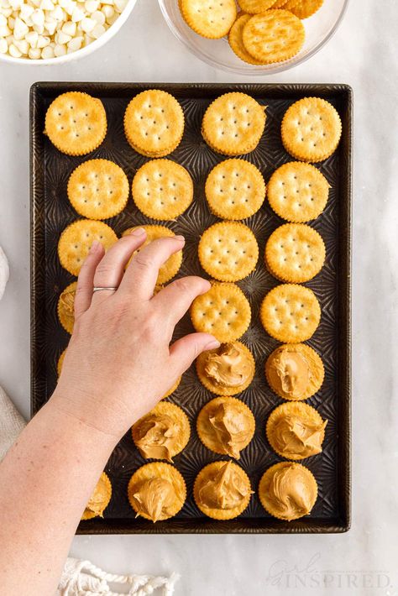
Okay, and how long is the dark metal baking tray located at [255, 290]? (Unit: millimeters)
Around 366 millimeters, longest side.
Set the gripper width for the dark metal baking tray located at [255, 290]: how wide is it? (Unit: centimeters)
25.8 centimeters
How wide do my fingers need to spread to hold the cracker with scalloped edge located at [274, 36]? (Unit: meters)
I'd put it at 0.047 meters.
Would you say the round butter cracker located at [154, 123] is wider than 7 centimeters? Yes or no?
No.
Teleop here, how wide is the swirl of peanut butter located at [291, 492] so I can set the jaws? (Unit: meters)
Somewhere near 0.037 meters.
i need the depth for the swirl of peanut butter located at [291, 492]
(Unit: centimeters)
Depth: 62.4 centimeters.
